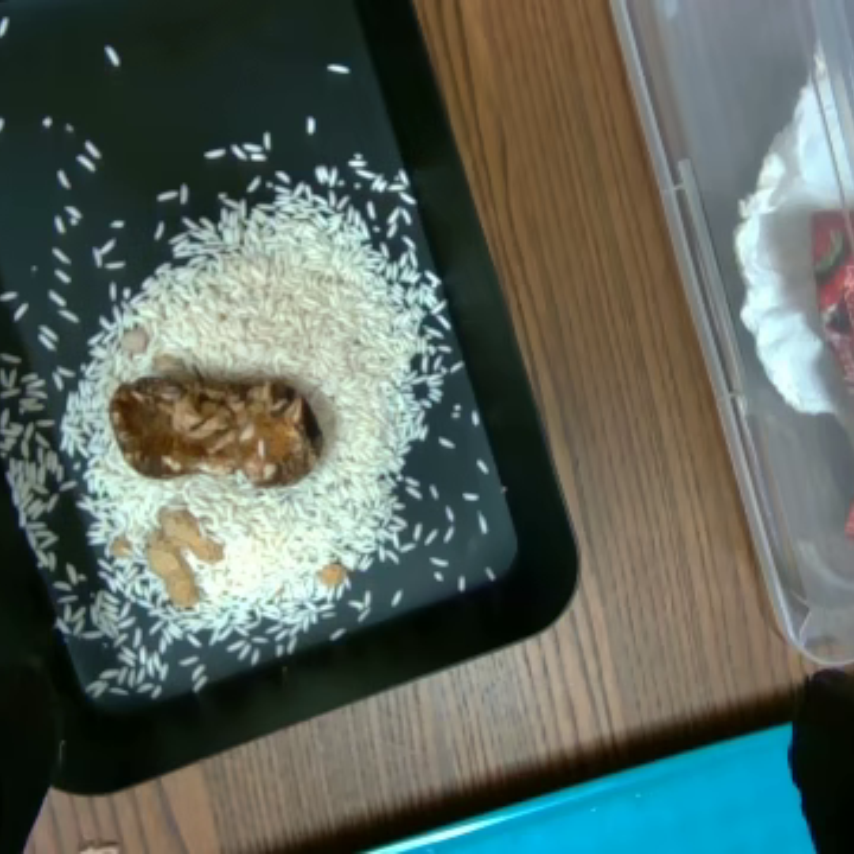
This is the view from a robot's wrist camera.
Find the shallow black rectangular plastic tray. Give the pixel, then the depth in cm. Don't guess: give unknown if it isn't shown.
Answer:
(475, 285), 27.1 cm
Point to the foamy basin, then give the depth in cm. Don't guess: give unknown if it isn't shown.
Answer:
unknown
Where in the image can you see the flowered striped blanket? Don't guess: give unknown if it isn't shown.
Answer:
unknown
